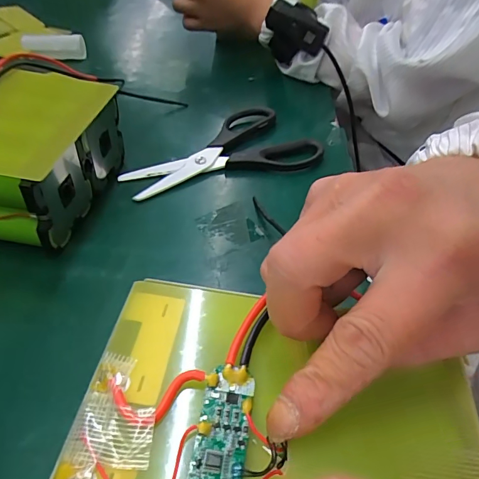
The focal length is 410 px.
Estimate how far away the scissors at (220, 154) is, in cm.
39.5
